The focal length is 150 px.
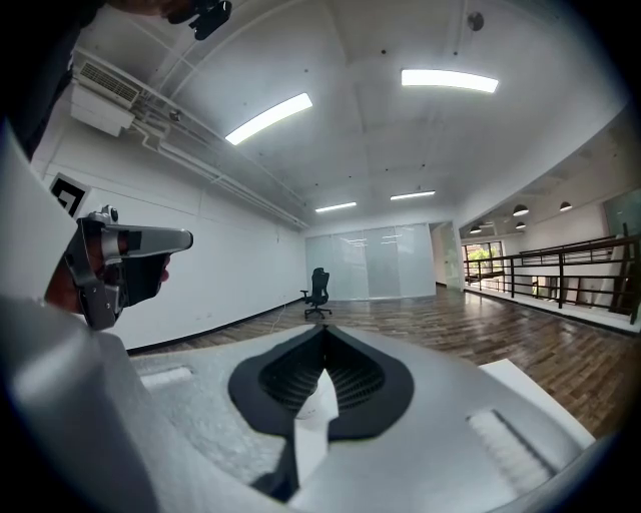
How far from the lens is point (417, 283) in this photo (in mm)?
4044

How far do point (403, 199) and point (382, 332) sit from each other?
401.5 centimetres

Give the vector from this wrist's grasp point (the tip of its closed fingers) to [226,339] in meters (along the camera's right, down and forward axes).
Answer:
(-1.557, 1.325, 1.883)

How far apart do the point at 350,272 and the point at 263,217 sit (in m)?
3.00

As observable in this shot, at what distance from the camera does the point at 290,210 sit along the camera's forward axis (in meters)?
4.66

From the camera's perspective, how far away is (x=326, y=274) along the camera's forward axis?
3260 mm

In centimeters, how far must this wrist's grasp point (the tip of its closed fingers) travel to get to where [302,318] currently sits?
334.9

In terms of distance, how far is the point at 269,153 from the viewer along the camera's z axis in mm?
2815

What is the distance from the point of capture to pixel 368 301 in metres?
4.32

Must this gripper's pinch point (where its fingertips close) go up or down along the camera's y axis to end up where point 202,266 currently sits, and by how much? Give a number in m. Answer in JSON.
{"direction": "down", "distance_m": 0.167}

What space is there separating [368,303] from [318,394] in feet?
13.31

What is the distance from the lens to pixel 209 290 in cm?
225.9

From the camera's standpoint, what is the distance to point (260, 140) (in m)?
2.44

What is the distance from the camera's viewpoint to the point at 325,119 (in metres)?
2.14

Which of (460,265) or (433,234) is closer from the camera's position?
(460,265)

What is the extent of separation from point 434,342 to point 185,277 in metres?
3.65

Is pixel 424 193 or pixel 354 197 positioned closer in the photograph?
pixel 424 193

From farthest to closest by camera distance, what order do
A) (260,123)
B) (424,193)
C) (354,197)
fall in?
1. (354,197)
2. (424,193)
3. (260,123)

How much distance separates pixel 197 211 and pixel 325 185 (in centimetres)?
328.0

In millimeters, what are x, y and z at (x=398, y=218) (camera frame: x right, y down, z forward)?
(2289, -1066, 4393)

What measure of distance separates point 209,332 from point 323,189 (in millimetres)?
4468

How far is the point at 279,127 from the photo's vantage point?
222.7cm

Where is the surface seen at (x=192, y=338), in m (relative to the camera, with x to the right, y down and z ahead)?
(-2.119, 1.369, 1.789)

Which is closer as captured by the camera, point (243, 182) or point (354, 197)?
point (243, 182)

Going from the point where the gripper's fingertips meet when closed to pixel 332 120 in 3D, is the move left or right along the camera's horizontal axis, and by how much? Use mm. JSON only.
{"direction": "right", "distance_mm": 138}

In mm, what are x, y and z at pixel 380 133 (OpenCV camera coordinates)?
(1099, -2368, 2450)

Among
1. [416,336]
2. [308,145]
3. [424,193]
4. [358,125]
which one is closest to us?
[416,336]
